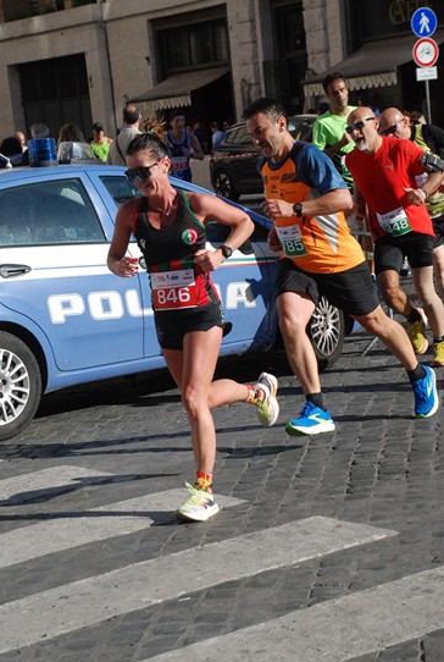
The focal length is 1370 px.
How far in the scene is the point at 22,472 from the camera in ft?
25.1

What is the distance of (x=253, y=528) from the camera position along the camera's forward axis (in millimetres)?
6067

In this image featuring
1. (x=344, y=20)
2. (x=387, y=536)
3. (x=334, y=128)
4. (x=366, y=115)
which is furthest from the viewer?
(x=344, y=20)

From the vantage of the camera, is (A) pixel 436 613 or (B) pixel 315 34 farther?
(B) pixel 315 34

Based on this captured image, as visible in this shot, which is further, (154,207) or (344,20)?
(344,20)

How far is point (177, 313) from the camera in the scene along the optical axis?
654 centimetres

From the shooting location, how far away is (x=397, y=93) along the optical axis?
33.6 meters

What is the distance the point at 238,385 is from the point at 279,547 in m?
1.49

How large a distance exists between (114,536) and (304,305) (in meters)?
2.22

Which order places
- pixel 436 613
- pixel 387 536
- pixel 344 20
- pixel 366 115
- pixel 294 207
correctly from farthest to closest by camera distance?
pixel 344 20 → pixel 366 115 → pixel 294 207 → pixel 387 536 → pixel 436 613

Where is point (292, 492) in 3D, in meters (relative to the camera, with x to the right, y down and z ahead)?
(0.34, 0.78, 6.63)

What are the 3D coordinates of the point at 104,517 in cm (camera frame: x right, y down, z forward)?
(-56, 88, 648)

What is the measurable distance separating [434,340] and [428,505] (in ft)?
11.5

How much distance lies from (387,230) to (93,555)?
401cm

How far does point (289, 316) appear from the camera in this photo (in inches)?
306

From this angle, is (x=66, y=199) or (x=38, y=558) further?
(x=66, y=199)

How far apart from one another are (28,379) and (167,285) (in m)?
2.12

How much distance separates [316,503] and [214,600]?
138 centimetres

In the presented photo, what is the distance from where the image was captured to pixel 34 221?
8669 mm

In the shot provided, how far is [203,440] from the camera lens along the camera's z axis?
6.37m

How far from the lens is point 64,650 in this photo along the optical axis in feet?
15.5

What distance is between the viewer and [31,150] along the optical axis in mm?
9418

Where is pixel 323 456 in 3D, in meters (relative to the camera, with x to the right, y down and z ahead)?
(0.55, 0.67, 7.37)
